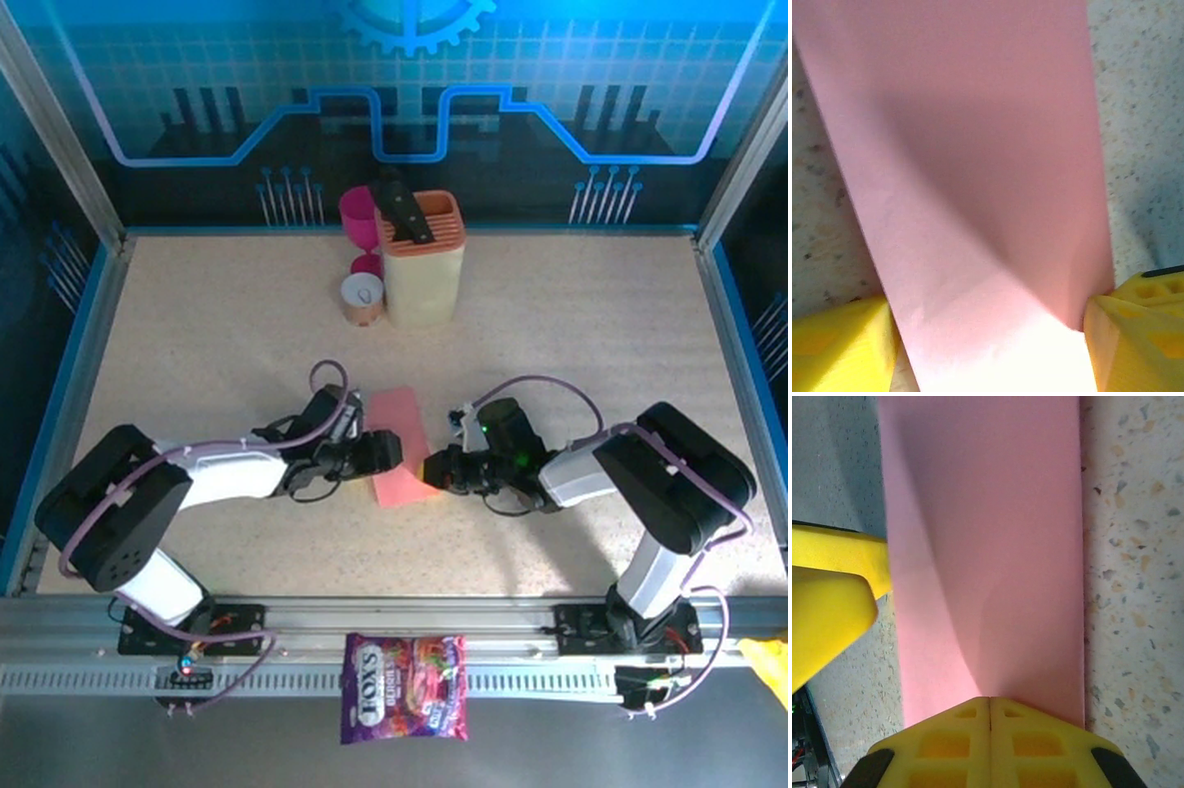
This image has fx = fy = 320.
How far do you reckon the surface at (x=903, y=603) is from the paper at (x=985, y=543)? Answer in a sentence.
The straight-line distance between the surface at (x=903, y=603) and the paper at (x=985, y=543) is 0.065 meters.

the paper at (x=985, y=543) or the surface at (x=816, y=718) nearer to camera
Answer in a sentence.
In this photo, of the paper at (x=985, y=543) and the surface at (x=816, y=718), the one closer to the camera is the paper at (x=985, y=543).

Next: the surface at (x=1089, y=634) or the surface at (x=880, y=648), which is closer to the camera? Answer in a sentence.
Of the surface at (x=1089, y=634) and the surface at (x=880, y=648), nearest the camera position is the surface at (x=1089, y=634).

Give me the range from the camera to the surface at (x=1117, y=628). Answer in a sentence.
The estimated depth of the surface at (x=1117, y=628) from the camera is 0.070 meters.

Let me know the depth of the surface at (x=1056, y=727). Use a full sentence.
The distance from the camera to the surface at (x=1056, y=727) comes out to 0.071 meters.

For this image, determine the depth of the surface at (x=903, y=603). Answer in a sentence.
The range from the camera to the surface at (x=903, y=603) is 0.148 meters.

Along the viewing direction, how far away is the surface at (x=915, y=510)? Answer in a sentence.
From the viewpoint of this photo, the surface at (x=915, y=510) is 0.138 meters away.

Give an estimate of the distance between the surface at (x=1089, y=634) and the surface at (x=915, y=510). Answer in a sentence.
Taking depth into account, the surface at (x=1089, y=634) and the surface at (x=915, y=510) are 0.095 meters apart.

